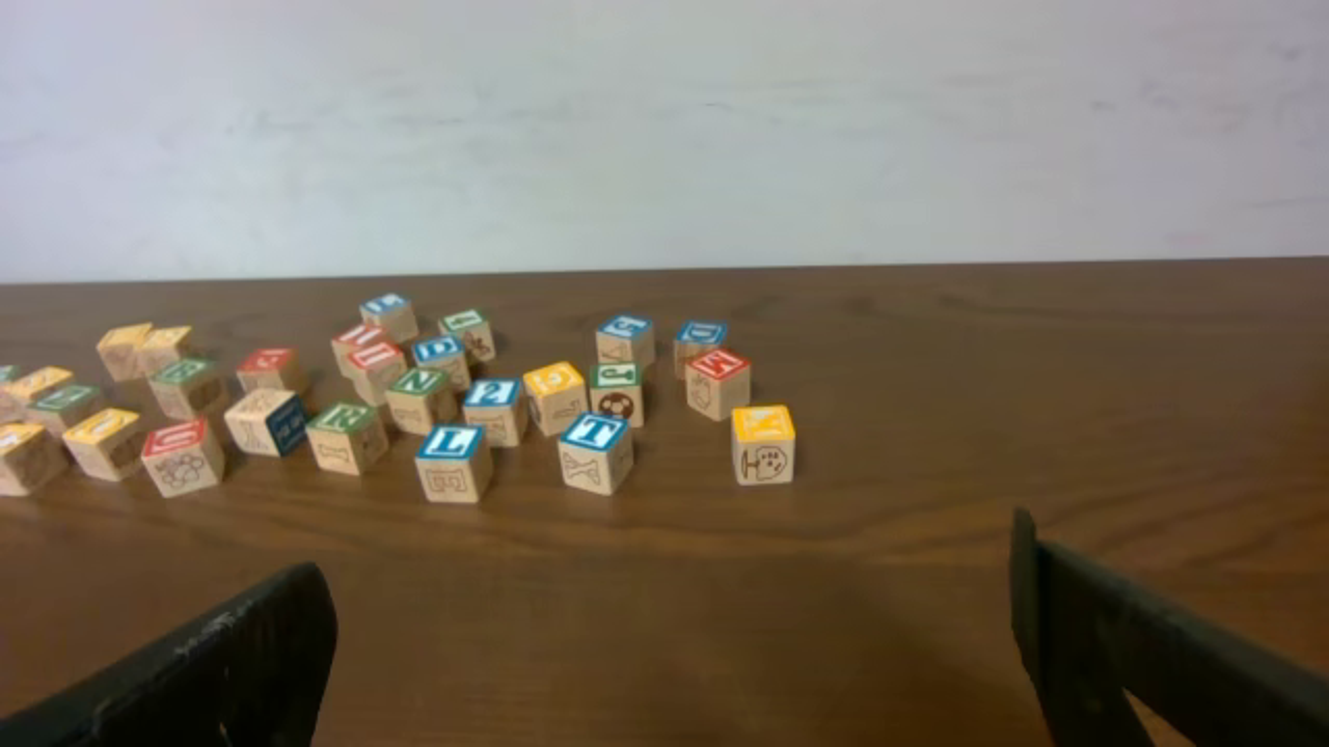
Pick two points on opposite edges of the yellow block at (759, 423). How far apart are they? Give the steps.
Actual size ≈ 3.1 cm
Edges: (734, 425), (791, 421)
Size in the image = sqrt((791 - 734)^2 + (425 - 421)^2) = 57 px
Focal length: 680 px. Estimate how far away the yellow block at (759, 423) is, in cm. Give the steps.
Depth = focal length * actual size / size in the image = 680 * 3.1 / 57 = 37.0 cm
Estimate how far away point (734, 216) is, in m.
0.597
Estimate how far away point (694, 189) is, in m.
0.588
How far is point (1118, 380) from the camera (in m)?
0.429
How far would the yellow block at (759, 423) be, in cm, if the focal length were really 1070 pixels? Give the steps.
Depth = focal length * actual size / size in the image = 1070 * 3.1 / 57 = 58.2 cm
